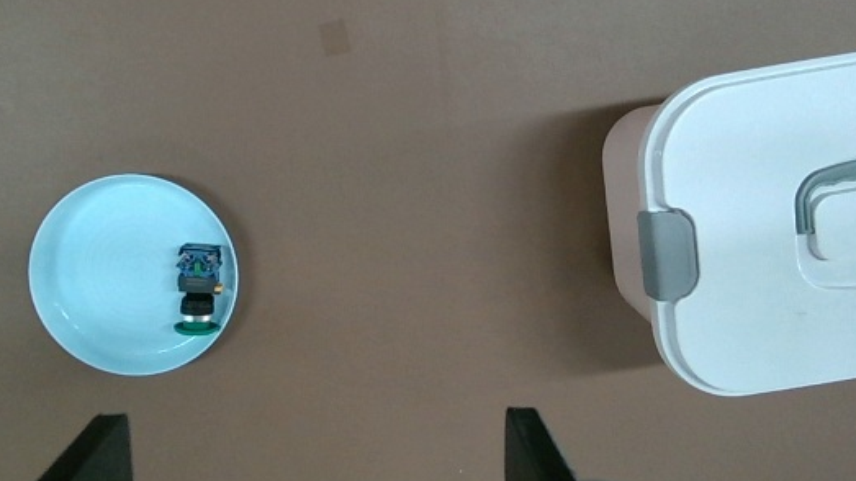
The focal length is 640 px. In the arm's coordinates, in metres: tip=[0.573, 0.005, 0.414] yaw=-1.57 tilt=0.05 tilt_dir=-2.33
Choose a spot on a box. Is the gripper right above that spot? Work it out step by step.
Box: pixel (766, 223)
Where the gripper would land: (333, 192)
Error right in the image ≈ 0.306 m
Error up in the image ≈ -0.009 m
Image right, in the arm's axes = (cos(yaw), sin(yaw)) = (cos(-1.57), sin(-1.57)) = (0.001, -1.000)
Image up, in the arm's axes = (-sin(yaw), cos(yaw)) = (1.000, 0.001)
Move = error right · image right + error up · image up = 0.306 · (0.001, -1.000) + (-0.009) · (1.000, 0.001) = (-0.009, -0.306) m
New position = tip + move = (0.573, 0.005) + (-0.009, -0.306) = (0.564, -0.301) m
Length of the move = √((-0.009)² + (-0.306)²) = 0.306 m
Lined up (within 0.02 m)? 0.306 ≥ 0.02, so no
